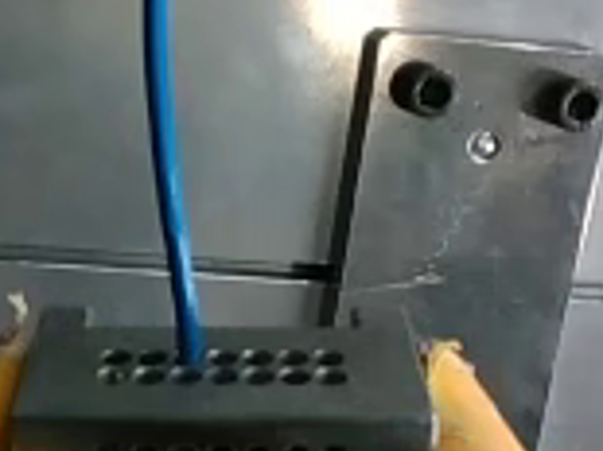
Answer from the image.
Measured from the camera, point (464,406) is 116 mm away.
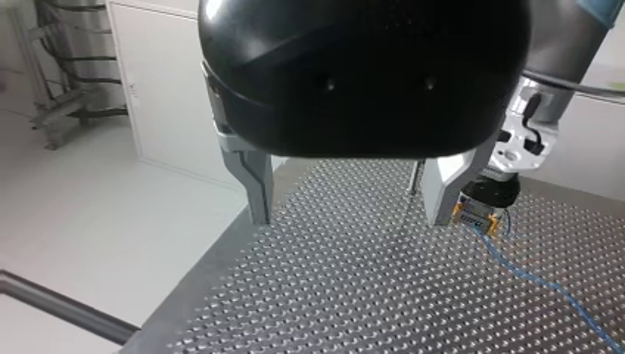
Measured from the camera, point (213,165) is 1911 mm away.
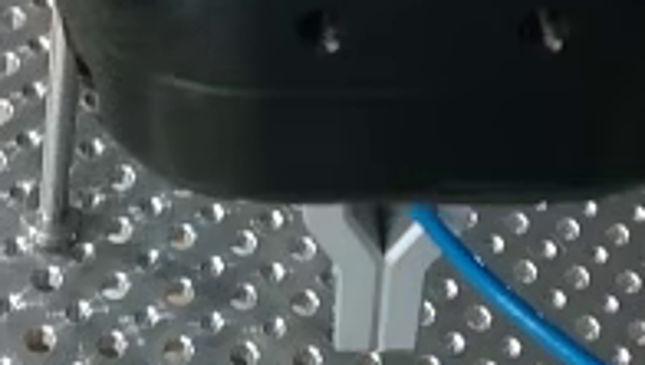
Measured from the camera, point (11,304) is 293 mm away.
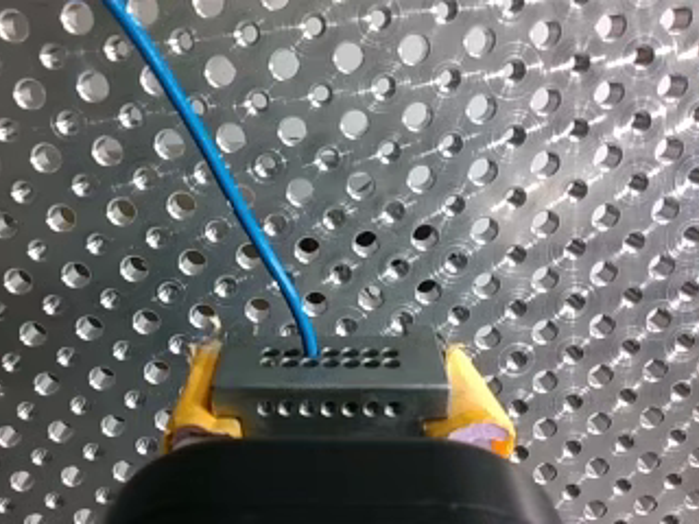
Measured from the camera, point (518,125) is 215 mm away.
